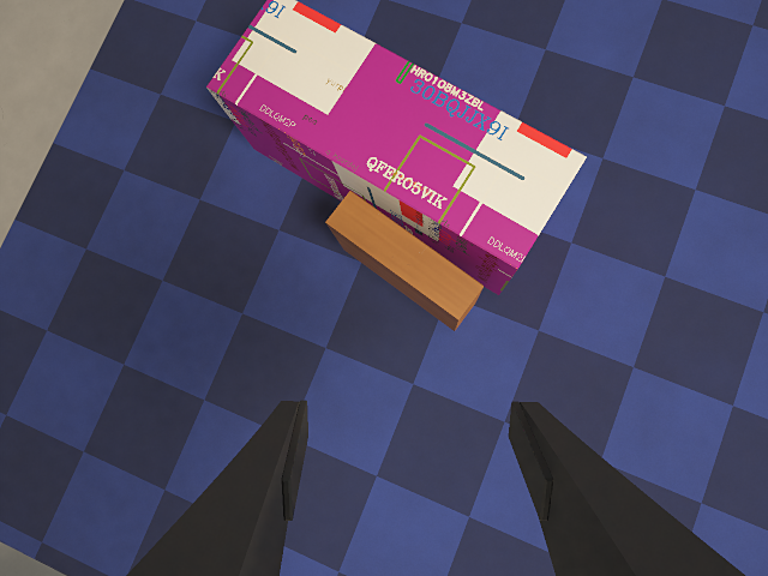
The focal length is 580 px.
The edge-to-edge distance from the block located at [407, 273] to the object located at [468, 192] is 0.4 cm.
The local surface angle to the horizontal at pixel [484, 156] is 0°.
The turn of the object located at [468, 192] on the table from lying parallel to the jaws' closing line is 32°.
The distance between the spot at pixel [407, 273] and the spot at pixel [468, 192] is 5.2 cm.
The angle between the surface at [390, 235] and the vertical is 90°.
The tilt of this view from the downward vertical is 11°.
